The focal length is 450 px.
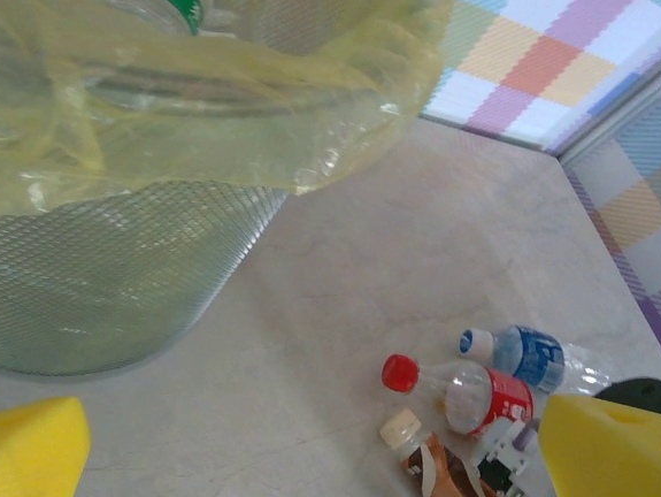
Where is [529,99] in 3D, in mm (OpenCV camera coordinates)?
(322, -242, 744)

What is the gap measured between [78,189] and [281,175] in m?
0.048

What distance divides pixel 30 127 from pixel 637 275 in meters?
0.889

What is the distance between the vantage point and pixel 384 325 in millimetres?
448

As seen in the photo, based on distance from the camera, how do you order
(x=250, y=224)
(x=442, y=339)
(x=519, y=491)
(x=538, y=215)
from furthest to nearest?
(x=538, y=215)
(x=442, y=339)
(x=519, y=491)
(x=250, y=224)

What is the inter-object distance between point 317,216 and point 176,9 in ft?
0.984

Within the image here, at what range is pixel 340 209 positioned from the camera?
50.8 centimetres

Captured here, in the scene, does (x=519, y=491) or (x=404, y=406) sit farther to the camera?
(x=404, y=406)

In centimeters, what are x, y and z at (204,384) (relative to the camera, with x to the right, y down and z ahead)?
(-9.6, 10.3, 33.7)

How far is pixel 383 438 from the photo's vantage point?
1.251 ft

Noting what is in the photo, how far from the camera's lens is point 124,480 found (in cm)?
28.1

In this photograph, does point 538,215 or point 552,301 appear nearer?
point 552,301

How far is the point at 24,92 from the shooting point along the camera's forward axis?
0.081 m

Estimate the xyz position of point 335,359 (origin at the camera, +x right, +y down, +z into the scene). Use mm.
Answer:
(4, 99, 401)

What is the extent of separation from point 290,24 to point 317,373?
269 millimetres

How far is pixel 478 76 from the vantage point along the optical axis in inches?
26.73

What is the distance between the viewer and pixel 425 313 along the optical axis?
0.483 meters

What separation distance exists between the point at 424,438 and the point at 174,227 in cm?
32.5

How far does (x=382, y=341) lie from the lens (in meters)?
0.436

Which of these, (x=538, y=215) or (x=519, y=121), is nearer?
(x=538, y=215)

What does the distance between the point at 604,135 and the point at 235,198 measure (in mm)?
861

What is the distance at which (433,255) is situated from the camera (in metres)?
0.538

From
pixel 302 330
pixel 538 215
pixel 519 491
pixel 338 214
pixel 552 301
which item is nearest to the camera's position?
pixel 519 491
